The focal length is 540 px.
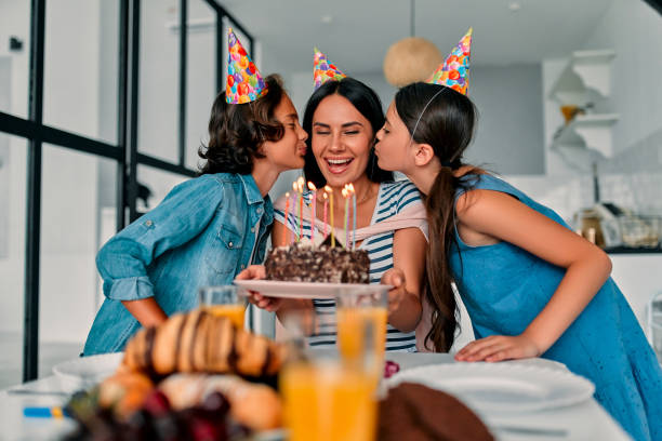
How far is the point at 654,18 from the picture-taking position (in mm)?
3164

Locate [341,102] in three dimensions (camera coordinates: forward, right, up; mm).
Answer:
(1736, 33, 380)

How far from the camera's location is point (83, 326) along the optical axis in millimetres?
2270

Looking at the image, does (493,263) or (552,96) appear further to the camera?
(552,96)

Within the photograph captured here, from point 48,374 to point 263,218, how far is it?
1059mm

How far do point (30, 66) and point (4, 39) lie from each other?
4.9 inches

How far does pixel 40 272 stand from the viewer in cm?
192

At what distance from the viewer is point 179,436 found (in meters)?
0.40

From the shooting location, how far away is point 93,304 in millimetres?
2369

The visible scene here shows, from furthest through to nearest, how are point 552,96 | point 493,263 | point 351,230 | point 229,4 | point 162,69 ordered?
1. point 552,96
2. point 229,4
3. point 162,69
4. point 351,230
5. point 493,263

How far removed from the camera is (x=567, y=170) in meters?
5.07

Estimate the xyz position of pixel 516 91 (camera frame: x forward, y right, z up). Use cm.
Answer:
(527, 180, 126)

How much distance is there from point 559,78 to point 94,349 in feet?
13.6

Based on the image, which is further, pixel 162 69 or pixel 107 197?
pixel 162 69

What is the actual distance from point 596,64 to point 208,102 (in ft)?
9.10

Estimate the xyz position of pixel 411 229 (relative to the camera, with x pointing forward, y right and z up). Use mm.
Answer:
(1605, 239, -27)

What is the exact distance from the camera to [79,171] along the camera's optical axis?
7.41 ft

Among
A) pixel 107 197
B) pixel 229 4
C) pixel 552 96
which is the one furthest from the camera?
pixel 552 96

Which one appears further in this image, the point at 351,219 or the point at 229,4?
the point at 229,4

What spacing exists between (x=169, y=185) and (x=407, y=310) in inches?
86.7

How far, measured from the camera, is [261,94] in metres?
1.67

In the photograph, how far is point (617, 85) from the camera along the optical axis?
3822mm

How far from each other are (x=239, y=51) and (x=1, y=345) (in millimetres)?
1221
